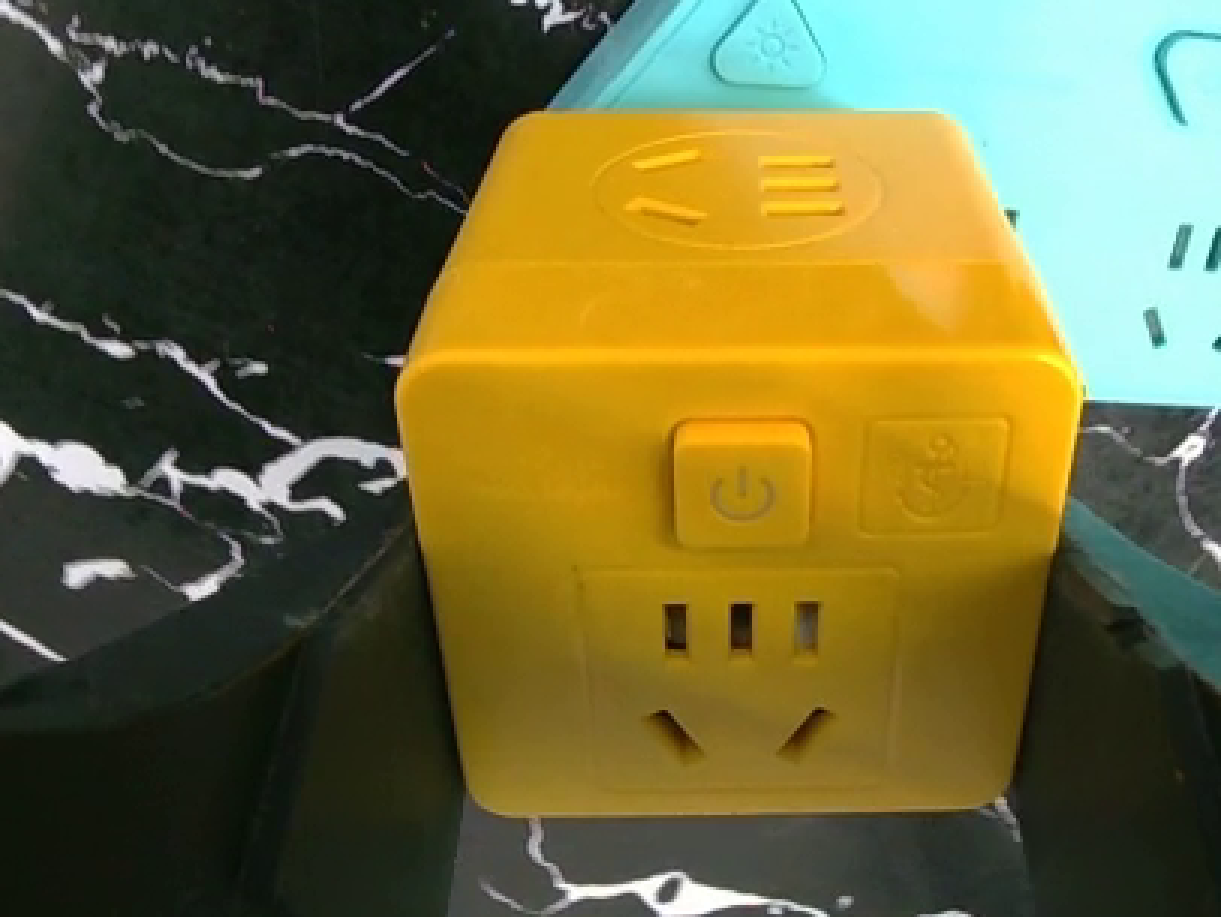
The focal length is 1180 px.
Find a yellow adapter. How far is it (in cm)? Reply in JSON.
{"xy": [741, 383], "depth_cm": 9.7}
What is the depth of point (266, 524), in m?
0.21
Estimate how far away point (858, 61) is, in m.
0.17
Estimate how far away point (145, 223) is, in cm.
19.7
